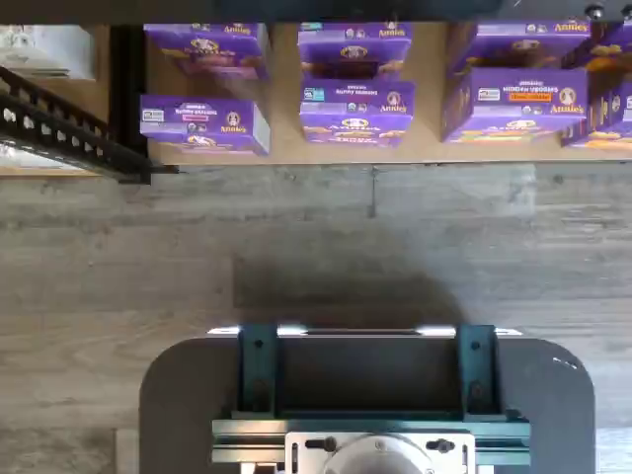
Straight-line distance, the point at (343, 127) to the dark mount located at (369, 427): 15.4 in.
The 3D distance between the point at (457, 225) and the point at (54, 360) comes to 28.4 in.
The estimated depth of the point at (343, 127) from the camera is 31.3 in.
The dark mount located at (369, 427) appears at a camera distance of 23.7 in.
